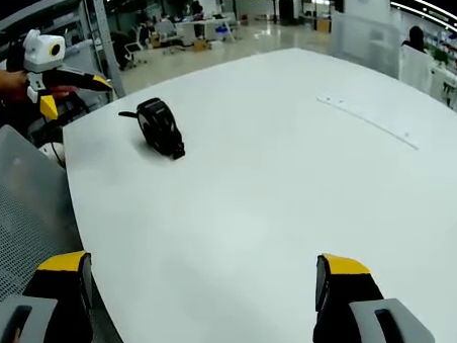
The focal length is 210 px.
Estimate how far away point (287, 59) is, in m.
0.747
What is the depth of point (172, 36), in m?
4.708
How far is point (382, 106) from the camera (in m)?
0.397
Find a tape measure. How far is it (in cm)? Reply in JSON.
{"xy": [159, 122], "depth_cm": 34.4}
